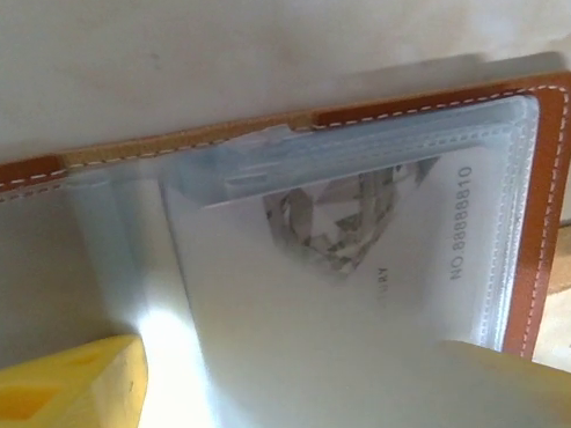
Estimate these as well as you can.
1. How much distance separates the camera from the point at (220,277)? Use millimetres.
About 89 mm.
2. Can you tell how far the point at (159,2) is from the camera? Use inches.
About 2.7 in.
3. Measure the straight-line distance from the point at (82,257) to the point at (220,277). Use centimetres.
About 2.5 cm.
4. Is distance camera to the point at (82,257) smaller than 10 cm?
Yes.
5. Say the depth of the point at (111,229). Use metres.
About 0.080 m.
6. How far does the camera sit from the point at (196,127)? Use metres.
About 0.079 m.
